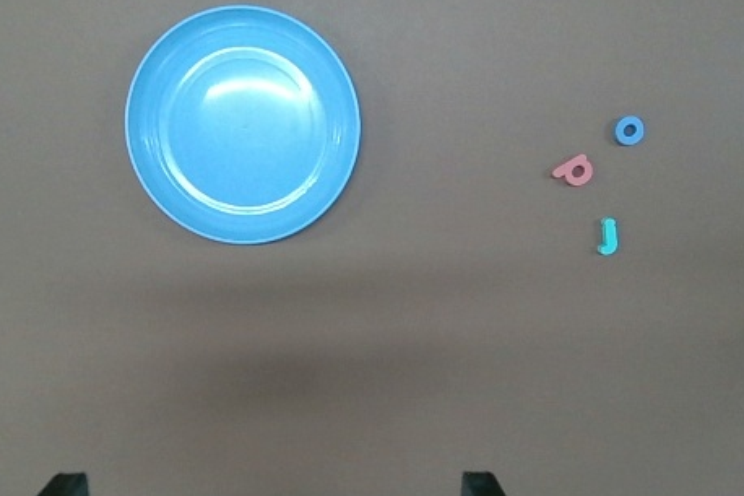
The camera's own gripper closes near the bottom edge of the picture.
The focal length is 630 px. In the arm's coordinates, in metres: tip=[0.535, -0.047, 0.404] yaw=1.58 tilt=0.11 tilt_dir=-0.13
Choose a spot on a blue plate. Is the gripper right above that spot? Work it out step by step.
Blue plate: at (246, 126)
Where the gripper would land: (312, 225)
Error right in the picture ≈ -0.055 m
Error up in the picture ≈ 0.089 m
Picture right, in the arm's axes = (cos(yaw), sin(yaw)) = (cos(1.58), sin(1.58)) = (-0.009, 1.000)
Picture up, in the arm's axes = (-sin(yaw), cos(yaw)) = (-1.000, -0.009)
Move = error right × picture right + error up × picture up = -0.055 × (-0.009, 1.000) + 0.089 × (-1.000, -0.009) = (-0.089, -0.056) m
Target = tip + move = (0.535, -0.047) + (-0.089, -0.056) = (0.446, -0.103) m
Distance to move = √((-0.089)² + (-0.056)²) = 0.105 m
Lined up (within 0.02 m)? 0.105 ≥ 0.02, so no
